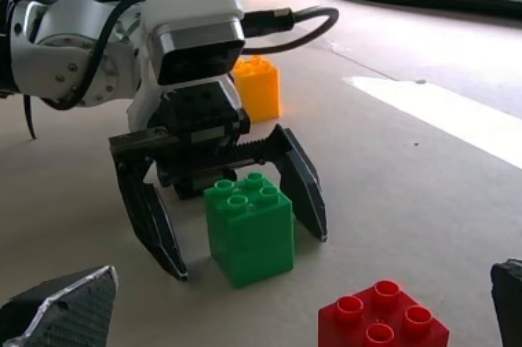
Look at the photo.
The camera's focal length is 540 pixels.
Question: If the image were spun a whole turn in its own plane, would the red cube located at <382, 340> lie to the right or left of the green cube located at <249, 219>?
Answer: Right

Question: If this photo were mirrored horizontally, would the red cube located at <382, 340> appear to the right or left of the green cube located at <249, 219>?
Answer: Left

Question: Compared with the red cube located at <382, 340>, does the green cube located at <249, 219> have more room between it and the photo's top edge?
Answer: No

